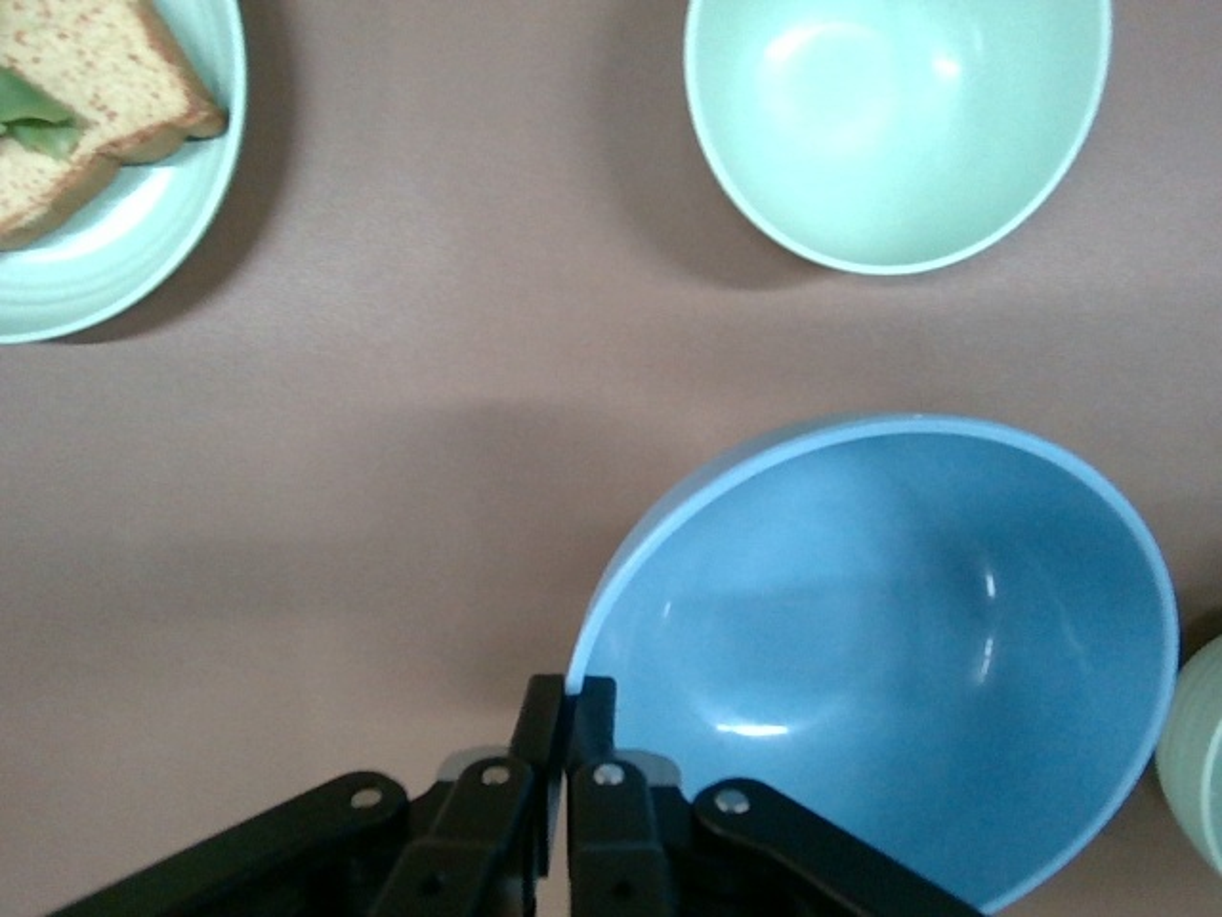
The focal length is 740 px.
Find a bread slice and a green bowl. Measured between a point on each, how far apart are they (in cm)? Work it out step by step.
Bread slice: at (107, 58), depth ≈ 24.9 cm
Green bowl: at (888, 134), depth ≈ 27.8 cm
Gap in the image plane ≈ 27.6 cm
Depth gap = 27.8 − 24.9 = 2.9 cm
Total distance = √(gap in the image plane² + depth gap²) = √(27.6² + 2.9²) = 27.8 cm
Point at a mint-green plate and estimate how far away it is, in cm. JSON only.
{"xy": [134, 234], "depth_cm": 27.8}
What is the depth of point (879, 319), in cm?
30.2
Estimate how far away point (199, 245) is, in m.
0.285
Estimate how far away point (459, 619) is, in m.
0.322
